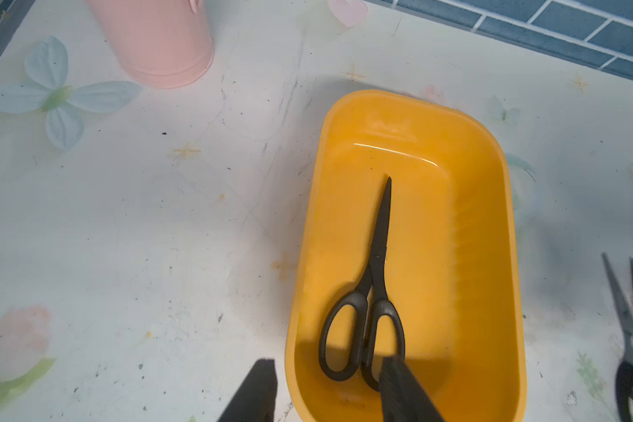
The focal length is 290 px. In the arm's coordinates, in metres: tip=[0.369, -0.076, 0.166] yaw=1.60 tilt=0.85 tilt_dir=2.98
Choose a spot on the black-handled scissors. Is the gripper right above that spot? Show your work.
Black-handled scissors: at (361, 348)
Spot straight below the gripper: (298, 336)
Offset right in the image ≈ 0.060 m
Offset up in the image ≈ -0.013 m
Image right, in the arm's axes = (cos(yaw), sin(yaw)) = (cos(1.60), sin(1.60)) = (-0.029, 1.000)
Image up, in the arm's axes = (-sin(yaw), cos(yaw)) = (-1.000, -0.029)
Move = offset right × image right + offset up × image up = 0.060 × (-0.029, 1.000) + (-0.013) × (-1.000, -0.029) = (0.011, 0.060) m
Goal = tip + move = (0.369, -0.076) + (0.011, 0.060) = (0.380, -0.016) m
Length of the move = √(0.011² + 0.060²) = 0.061 m
Lined up (within 0.02 m)? 0.061 ≥ 0.02, so no
